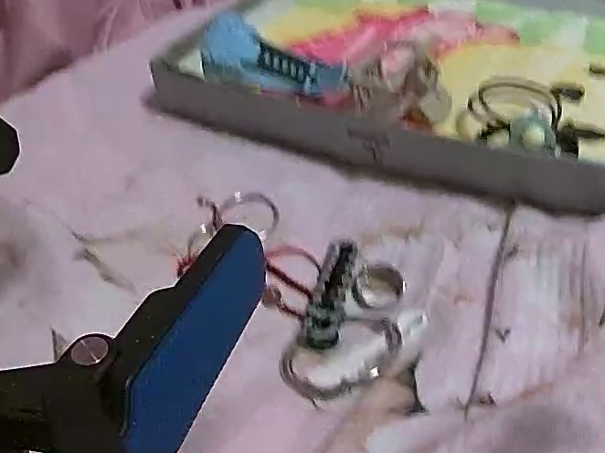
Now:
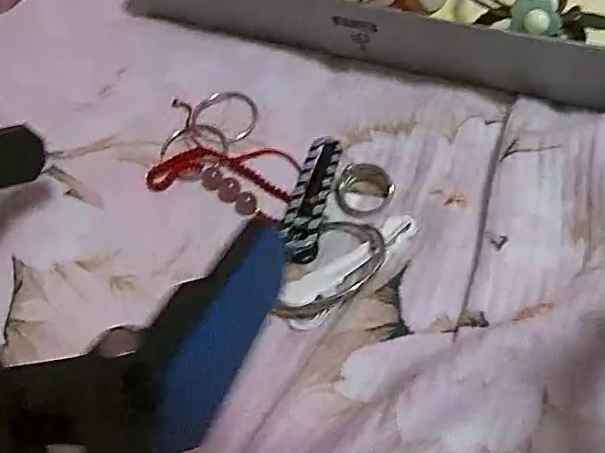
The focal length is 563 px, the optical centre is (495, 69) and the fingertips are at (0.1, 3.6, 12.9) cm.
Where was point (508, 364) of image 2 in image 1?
[515, 434]
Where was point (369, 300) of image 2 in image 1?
[389, 383]
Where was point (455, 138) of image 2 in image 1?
[461, 243]
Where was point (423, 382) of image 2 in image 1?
[443, 449]
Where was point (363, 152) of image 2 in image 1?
[377, 254]
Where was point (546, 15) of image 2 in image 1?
[542, 130]
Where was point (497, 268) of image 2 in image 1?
[502, 355]
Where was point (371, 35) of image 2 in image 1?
[383, 147]
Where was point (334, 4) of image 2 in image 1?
[348, 116]
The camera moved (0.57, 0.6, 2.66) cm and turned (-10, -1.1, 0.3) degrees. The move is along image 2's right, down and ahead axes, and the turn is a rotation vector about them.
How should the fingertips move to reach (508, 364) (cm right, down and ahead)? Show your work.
In image 1: (515, 434)
Lens distortion: too large to triangulate
Estimated depth: about 13.2 cm
Right of the camera: about 0.3 cm
Down from the camera: about 7.7 cm
From the fingertips = (right, down, depth) - fingertips = (0.3, 7.7, 13.2) - (0.1, 3.6, 12.9) = (0.2, 4.1, 0.3) cm
Would the fingertips close on that exact spot? no
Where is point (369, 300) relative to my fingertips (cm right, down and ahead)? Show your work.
In image 1: (389, 383)
Lens distortion: too large to triangulate
Estimated depth: about 15.5 cm
Right of the camera: about -3.8 cm
Down from the camera: about 6.9 cm
From the fingertips = (right, down, depth) - fingertips = (-3.8, 6.9, 15.5) - (0.1, 3.6, 12.9) = (-3.9, 3.3, 2.6) cm
Would the fingertips close on that exact spot? no
